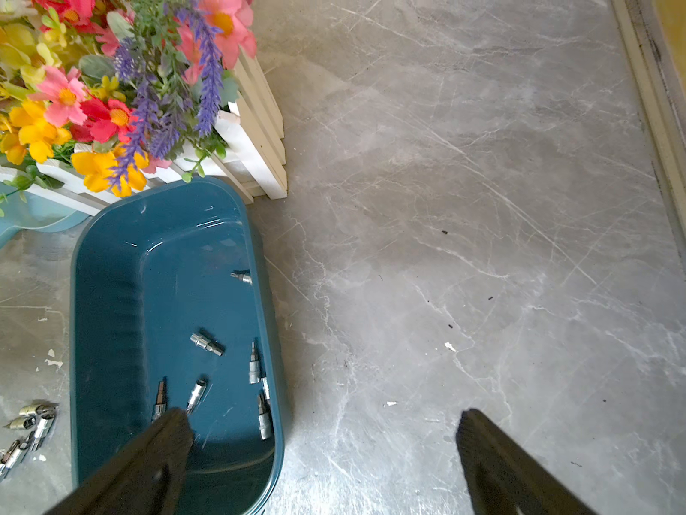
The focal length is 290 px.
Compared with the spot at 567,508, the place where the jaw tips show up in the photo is higher.
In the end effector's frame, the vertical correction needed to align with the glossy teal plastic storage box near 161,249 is 1.7 inches down.
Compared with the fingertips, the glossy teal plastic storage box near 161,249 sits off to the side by 6.8 inches left.
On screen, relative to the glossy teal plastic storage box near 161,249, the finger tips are lower.
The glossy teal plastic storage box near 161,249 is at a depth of 12.3 inches.
